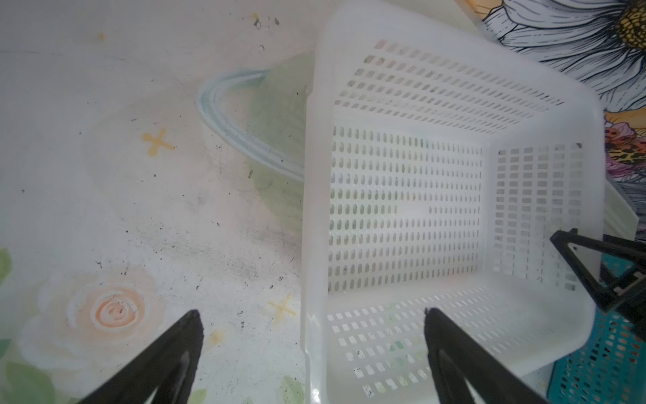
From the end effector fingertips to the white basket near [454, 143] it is 32 cm.
